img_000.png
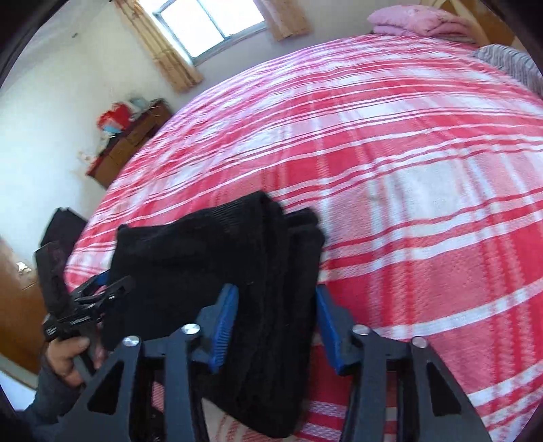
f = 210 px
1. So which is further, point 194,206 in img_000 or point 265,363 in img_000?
Point 194,206 in img_000 is more distant.
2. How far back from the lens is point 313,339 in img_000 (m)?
It's 0.105 m away.
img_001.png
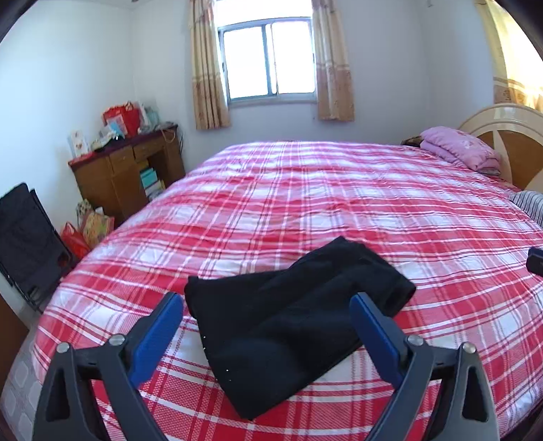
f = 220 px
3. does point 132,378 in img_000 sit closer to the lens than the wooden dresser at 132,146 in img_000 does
Yes.
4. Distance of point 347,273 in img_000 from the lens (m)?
Its depth is about 0.119 m.
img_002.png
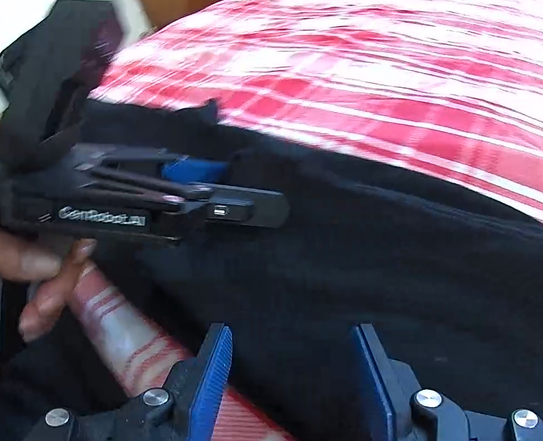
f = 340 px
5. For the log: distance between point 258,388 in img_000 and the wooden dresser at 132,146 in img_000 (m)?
Close to 2.466 m.
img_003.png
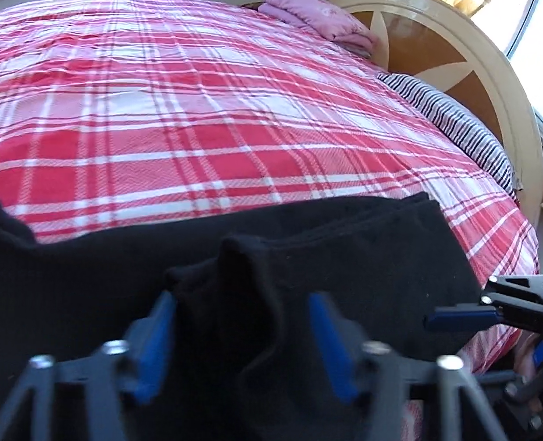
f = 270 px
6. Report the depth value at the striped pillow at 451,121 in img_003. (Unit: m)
The camera is 0.638 m from the striped pillow at 451,121 in img_003.
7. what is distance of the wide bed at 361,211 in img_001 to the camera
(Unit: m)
The wide bed at 361,211 in img_001 sits about 0.477 m away.
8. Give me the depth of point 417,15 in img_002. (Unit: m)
Somewhere near 0.453 m.
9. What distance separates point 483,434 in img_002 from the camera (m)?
Maybe 0.058 m.
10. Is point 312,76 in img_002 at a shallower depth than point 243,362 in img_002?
No.
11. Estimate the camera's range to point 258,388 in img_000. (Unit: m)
Roughly 0.091 m.
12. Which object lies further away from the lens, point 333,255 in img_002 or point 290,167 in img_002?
Looks like point 290,167 in img_002.
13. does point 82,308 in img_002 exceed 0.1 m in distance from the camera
Yes.
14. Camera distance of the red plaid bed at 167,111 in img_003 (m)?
Roughly 0.201 m from the viewpoint.
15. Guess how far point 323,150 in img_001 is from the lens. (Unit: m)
Somewhere near 1.032 m.
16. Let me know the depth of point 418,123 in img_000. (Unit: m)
0.159 m.
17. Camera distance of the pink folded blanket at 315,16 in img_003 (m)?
0.885 m.
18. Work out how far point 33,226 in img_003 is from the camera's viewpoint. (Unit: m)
Close to 0.097 m.
